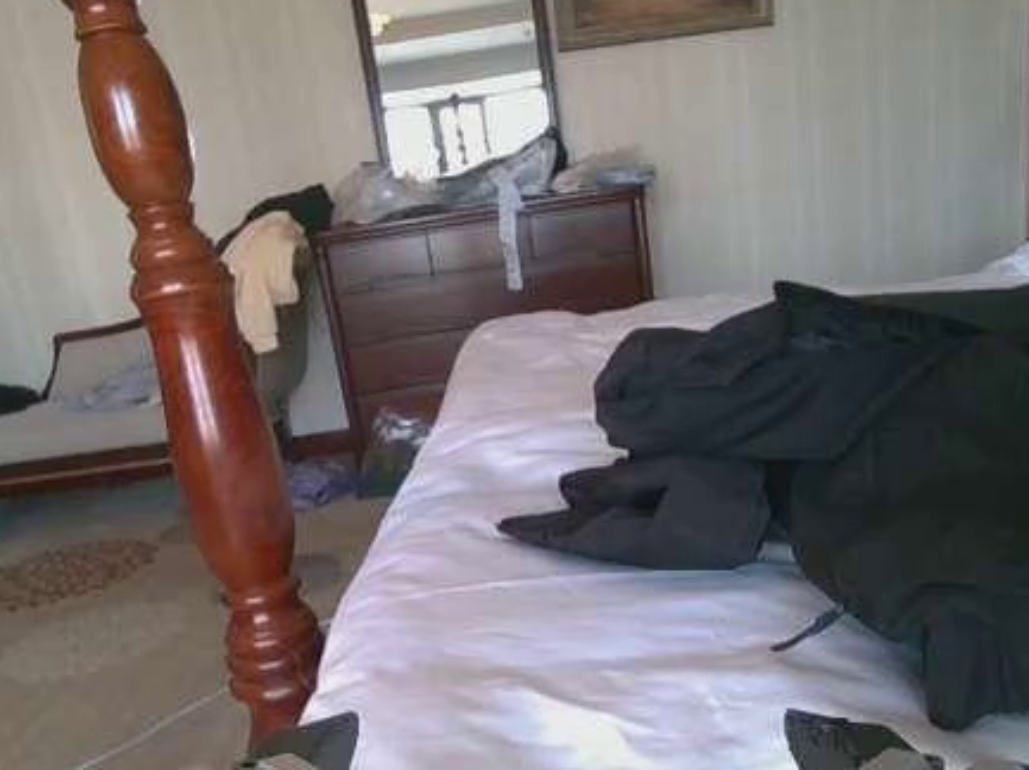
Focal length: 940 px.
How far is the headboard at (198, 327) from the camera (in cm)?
79.5
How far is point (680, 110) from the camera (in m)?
3.619
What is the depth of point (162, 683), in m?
2.014
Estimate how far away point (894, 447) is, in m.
0.489
